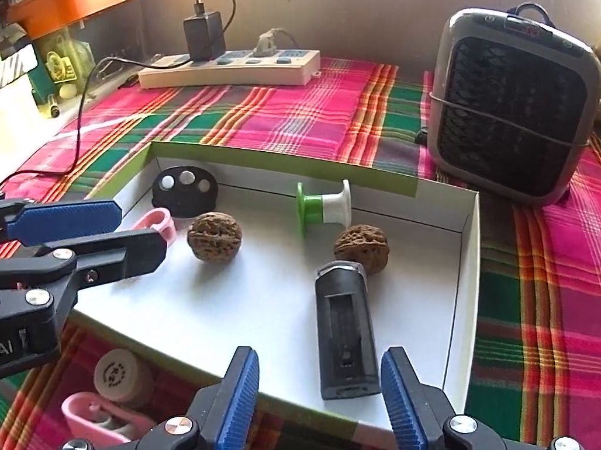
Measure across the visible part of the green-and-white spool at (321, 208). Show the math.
True size ≈ 3.0 cm
Edges: (296, 210), (351, 207)
Apparent size = √((351 - 296)² + (210 - 207)²) = 55 px
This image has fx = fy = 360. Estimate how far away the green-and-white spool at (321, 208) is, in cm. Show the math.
Depth = focal length × true size / apparent size = 360 × 3.0 / 55 = 19.6 cm
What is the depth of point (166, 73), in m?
0.41
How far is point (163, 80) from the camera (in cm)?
41.8
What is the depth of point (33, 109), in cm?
38.8
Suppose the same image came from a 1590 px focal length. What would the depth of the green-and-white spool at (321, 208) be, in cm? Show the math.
Depth = focal length × true size / apparent size = 1590 × 3.0 / 55 = 86.7 cm
